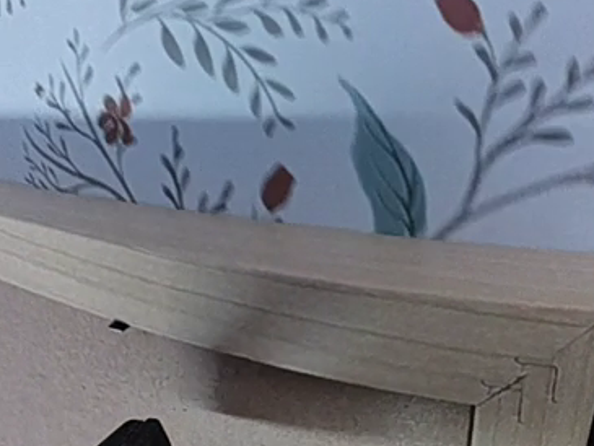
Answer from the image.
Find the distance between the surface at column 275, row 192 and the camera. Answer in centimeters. 11.4 centimeters
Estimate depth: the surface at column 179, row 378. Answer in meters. 0.126 meters
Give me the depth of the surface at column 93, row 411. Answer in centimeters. 14.7 centimeters
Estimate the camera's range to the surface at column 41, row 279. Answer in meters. 0.119 meters
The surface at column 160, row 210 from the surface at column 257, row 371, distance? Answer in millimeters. 43 millimeters
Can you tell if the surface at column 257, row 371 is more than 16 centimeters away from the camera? No
